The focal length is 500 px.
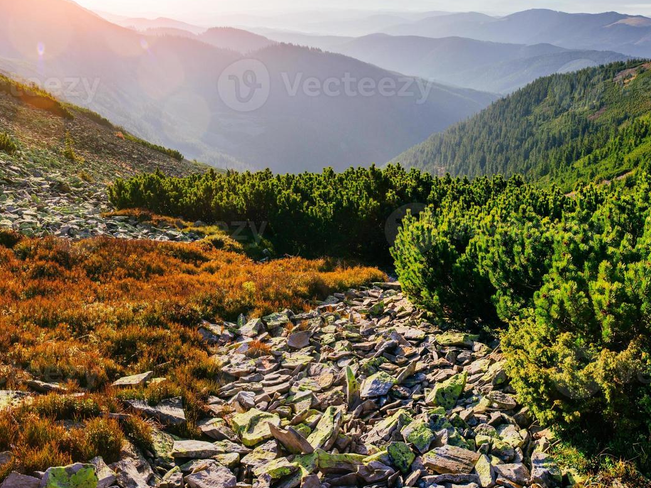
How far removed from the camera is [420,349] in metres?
8.69

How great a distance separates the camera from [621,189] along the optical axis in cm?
1332

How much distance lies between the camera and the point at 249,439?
20.9 feet

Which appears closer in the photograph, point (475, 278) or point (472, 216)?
point (475, 278)

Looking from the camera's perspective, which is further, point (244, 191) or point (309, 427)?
point (244, 191)

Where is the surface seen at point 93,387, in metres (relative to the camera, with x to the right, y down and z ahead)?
(-3.34, 2.10, 7.57)

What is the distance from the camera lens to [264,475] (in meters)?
5.57

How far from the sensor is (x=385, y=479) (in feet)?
18.3

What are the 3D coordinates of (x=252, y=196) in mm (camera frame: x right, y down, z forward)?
(-2764, -1840, 19606)

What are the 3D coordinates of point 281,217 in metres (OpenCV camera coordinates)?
(-1.48, -0.93, 17.77)

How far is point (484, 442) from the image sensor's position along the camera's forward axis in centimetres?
595

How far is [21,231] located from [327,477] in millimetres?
12883

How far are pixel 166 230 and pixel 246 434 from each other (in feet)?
45.7

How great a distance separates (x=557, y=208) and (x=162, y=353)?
28.9 ft

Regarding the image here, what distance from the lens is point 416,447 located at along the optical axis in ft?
19.7

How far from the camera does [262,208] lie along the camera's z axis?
19674 millimetres

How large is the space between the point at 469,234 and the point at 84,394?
710 cm

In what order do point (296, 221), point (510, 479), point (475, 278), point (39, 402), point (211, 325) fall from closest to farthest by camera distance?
1. point (510, 479)
2. point (39, 402)
3. point (475, 278)
4. point (211, 325)
5. point (296, 221)

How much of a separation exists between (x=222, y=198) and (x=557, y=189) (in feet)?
42.0

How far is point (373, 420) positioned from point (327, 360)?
214cm

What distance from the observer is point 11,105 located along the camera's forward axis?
37975mm

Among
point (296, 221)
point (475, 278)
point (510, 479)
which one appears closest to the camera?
point (510, 479)

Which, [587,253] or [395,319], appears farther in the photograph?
[395,319]
